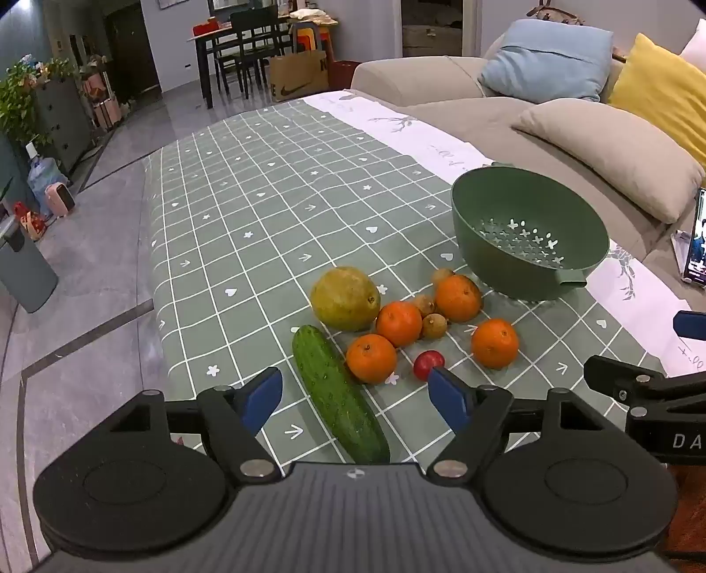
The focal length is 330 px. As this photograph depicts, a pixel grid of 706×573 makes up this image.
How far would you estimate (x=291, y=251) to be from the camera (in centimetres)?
41.6

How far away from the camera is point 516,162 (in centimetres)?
55.6

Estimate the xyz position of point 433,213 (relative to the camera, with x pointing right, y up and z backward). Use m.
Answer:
(0.112, 0.116, -0.451)

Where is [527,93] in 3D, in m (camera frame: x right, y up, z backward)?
(0.567, 0.664, -0.825)

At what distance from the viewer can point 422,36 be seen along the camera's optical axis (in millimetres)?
2644

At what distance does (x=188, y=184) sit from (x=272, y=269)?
35.1cm

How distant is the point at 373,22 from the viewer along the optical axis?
1.817 m

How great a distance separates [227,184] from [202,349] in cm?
35.7

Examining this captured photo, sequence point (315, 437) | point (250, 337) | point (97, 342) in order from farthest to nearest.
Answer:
1. point (97, 342)
2. point (250, 337)
3. point (315, 437)

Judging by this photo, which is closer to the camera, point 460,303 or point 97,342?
point 460,303

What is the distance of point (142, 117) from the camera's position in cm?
289.4

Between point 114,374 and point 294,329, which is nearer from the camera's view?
point 294,329

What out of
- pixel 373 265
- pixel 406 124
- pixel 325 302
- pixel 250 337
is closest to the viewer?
pixel 325 302

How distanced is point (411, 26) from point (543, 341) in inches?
144.30

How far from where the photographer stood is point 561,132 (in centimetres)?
54.1

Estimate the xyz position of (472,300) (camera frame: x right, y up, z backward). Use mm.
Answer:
(115, -5, -306)

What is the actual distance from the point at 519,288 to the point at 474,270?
57mm

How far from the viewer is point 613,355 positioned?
281 mm

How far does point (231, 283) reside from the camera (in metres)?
0.387

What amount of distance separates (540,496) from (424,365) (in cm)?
23.7

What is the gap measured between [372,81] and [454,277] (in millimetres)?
892

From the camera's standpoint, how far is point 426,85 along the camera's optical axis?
0.864 m

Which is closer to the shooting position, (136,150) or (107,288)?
(107,288)
